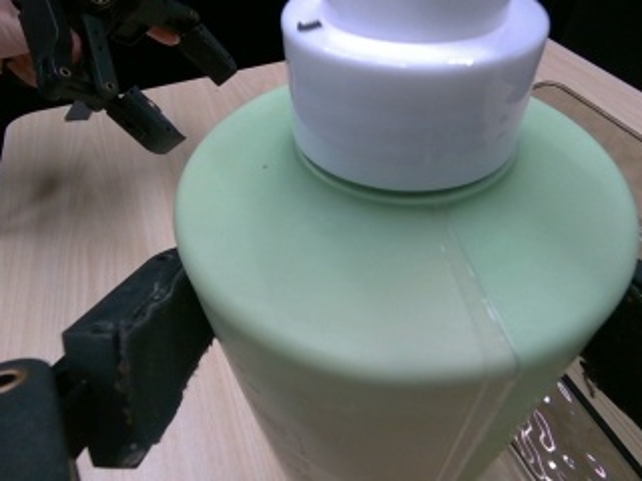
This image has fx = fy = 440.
Query: What distance separates the spot at (x=424, y=303) from the camera? Measure in millimeters. A rough figure will do.
Result: about 56 mm
Query: How far off is the spot at (x=514, y=267) from whoever took this picture? Measure in millimeters. A rough figure will do.
Result: about 59 mm
Query: how far is the spot at (x=332, y=423) from the spot at (x=514, y=267) in real life
Measure in millimeters. A rough figure will do.
Result: about 35 mm
Query: whats closer to the camera the spot at (x=245, y=403) or the spot at (x=468, y=435)
Result: the spot at (x=468, y=435)
Query: Estimate the distance from the camera to the spot at (x=332, y=423). Measure in millimeters. A rough figure will do.
Result: about 66 mm
